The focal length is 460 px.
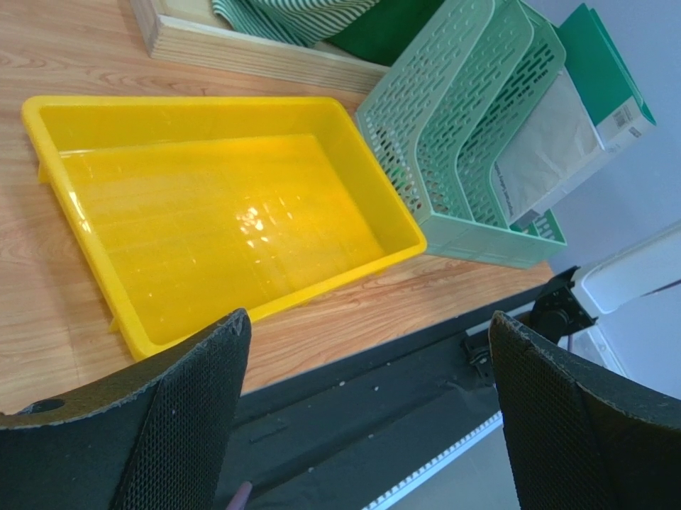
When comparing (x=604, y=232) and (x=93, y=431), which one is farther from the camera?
(x=604, y=232)

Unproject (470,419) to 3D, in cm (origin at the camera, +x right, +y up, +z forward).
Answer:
(16.2, -20.5, 55.8)

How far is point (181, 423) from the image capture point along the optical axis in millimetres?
96

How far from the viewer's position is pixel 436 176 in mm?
687

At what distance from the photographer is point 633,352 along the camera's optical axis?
2.663 feet

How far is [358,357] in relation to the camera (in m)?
0.522

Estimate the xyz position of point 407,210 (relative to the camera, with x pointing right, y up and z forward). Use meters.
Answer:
(0.088, 0.058, 0.598)

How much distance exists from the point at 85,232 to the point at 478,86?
1.726ft

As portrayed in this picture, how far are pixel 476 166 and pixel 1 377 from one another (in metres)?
0.651

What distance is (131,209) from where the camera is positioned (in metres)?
0.458

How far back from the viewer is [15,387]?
344 millimetres

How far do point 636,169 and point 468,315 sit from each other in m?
0.422

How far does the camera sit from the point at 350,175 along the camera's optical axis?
636 mm

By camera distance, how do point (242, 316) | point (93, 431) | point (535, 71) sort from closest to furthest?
point (93, 431), point (242, 316), point (535, 71)

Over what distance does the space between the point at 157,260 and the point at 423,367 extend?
32.7 cm

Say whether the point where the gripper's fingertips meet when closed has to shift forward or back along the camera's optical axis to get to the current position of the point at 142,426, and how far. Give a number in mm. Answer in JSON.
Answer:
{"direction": "back", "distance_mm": 68}

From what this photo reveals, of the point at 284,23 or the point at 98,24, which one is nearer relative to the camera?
the point at 98,24

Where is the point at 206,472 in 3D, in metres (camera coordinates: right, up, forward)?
(-0.032, -0.052, 0.110)

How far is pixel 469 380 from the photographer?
59.4cm

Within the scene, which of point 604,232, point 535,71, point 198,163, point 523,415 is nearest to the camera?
point 523,415

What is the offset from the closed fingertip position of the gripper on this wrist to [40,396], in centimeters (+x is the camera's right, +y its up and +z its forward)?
(-22.9, -8.4, 20.1)

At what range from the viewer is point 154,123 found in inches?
18.91

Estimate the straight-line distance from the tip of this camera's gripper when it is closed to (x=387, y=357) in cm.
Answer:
41.2

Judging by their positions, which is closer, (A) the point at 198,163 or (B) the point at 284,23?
(A) the point at 198,163

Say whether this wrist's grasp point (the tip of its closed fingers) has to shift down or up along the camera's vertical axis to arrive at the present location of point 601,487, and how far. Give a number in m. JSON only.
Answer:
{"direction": "down", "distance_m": 0.018}

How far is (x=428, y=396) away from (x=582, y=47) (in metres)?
0.515

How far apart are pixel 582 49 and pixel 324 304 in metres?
0.497
